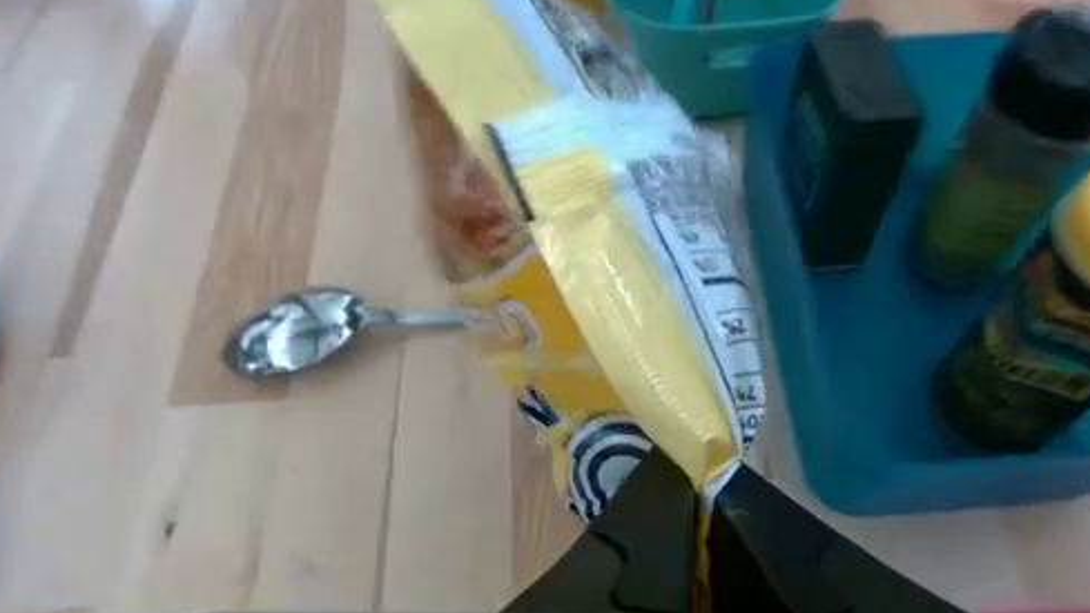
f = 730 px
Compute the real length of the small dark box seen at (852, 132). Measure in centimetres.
It's about 9.3 cm long.
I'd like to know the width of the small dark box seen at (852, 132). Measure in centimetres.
Approximately 3.8 cm.
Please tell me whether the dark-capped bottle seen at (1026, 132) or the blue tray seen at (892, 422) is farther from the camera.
That would be the blue tray.
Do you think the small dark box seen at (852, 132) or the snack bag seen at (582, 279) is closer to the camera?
The snack bag is the nearer one.
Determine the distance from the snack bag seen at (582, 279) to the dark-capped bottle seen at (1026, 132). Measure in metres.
Around 0.207 m.
